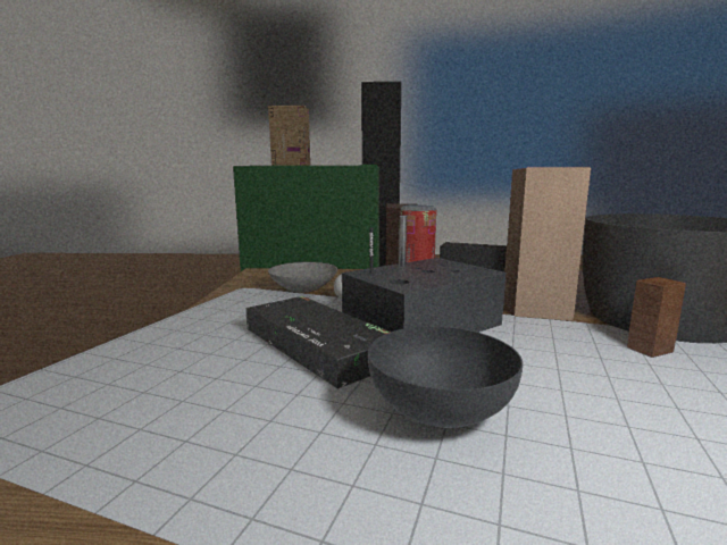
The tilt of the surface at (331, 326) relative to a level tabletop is 0 degrees.
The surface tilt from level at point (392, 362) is 59 degrees.
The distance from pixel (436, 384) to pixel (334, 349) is 3.7 inches.
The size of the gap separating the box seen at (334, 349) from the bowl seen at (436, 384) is 1.0 inches.
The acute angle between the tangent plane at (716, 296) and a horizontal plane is 82 degrees.
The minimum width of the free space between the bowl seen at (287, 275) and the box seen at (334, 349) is 3.2 inches.
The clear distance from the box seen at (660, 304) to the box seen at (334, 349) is 9.5 inches.
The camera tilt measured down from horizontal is 13 degrees.
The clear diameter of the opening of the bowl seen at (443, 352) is 4.4 inches.
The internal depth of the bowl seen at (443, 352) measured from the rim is 1.8 inches.
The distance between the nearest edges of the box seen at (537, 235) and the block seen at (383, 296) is 1.5 inches.
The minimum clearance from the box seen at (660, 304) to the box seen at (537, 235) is 3.3 inches.
